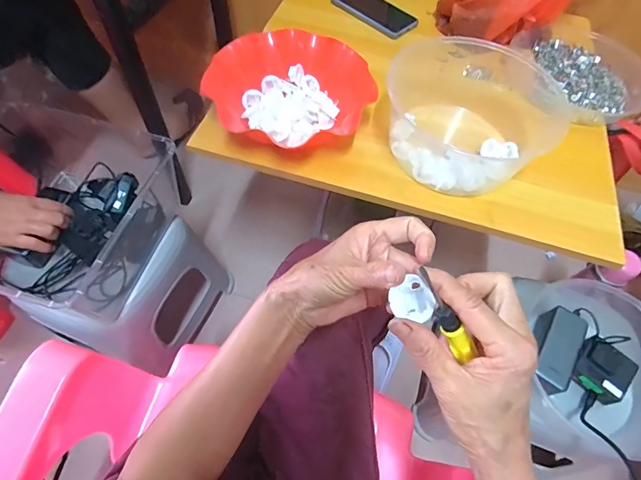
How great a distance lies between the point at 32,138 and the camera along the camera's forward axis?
0.810 meters

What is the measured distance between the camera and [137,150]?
3.703 feet

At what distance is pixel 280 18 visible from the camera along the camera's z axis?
703 mm

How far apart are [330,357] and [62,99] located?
843 millimetres

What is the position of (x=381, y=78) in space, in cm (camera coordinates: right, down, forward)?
(10.5, -27.4, 64.0)

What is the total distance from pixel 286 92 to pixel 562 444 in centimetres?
67.6

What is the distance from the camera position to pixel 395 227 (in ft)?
0.968

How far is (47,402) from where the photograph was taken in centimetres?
36.2

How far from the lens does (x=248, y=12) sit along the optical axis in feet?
3.181

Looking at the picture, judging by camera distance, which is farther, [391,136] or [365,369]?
[391,136]

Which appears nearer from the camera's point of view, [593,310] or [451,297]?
[451,297]

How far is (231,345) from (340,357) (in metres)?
0.146

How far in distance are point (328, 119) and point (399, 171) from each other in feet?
0.421

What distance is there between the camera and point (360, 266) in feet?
0.875

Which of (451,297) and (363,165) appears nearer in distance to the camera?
(451,297)

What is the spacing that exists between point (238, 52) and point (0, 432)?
0.518m

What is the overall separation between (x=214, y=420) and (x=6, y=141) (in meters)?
0.787

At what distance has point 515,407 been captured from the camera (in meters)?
0.224

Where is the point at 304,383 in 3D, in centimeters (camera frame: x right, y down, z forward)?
(-1.6, 15.2, 40.4)

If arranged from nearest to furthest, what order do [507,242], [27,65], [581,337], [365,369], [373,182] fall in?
[365,369]
[373,182]
[581,337]
[27,65]
[507,242]

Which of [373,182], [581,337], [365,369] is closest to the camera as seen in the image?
[365,369]

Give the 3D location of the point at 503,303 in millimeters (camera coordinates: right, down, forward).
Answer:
(121, 42, 250)

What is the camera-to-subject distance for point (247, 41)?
1.813 feet
